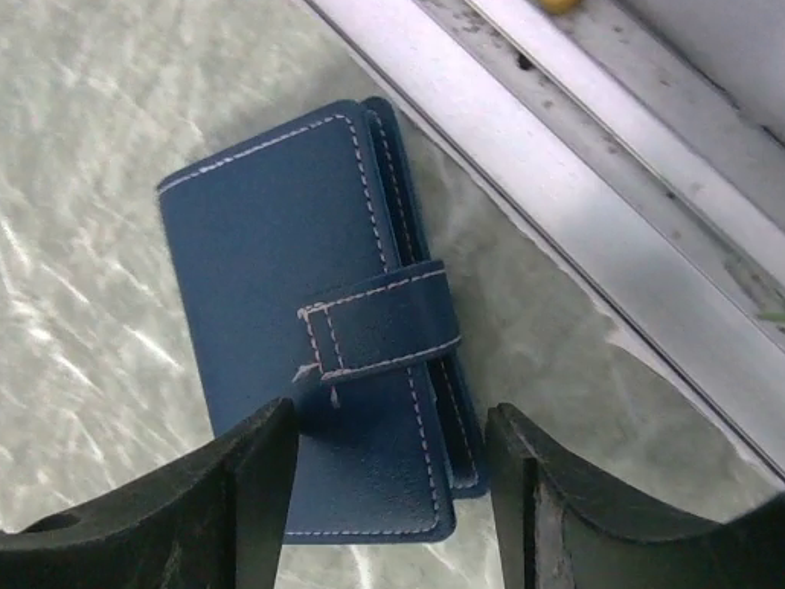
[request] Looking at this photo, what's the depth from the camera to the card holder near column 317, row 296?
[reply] About 142 mm
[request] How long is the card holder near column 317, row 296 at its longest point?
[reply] About 101 mm
